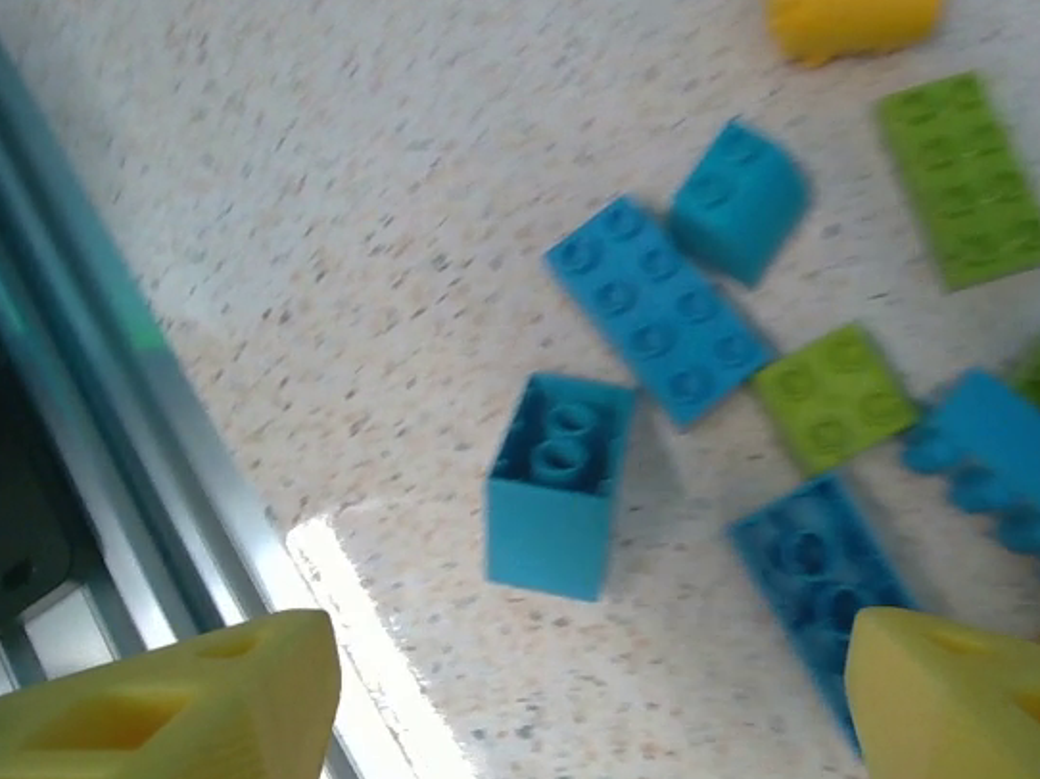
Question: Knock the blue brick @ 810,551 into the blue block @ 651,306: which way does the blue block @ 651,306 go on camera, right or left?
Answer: left

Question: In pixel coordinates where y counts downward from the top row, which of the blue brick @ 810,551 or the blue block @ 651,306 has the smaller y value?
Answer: the blue block

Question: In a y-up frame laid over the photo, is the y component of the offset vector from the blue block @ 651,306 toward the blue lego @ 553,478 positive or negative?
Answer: negative

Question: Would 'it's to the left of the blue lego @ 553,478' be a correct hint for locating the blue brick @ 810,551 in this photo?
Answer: no

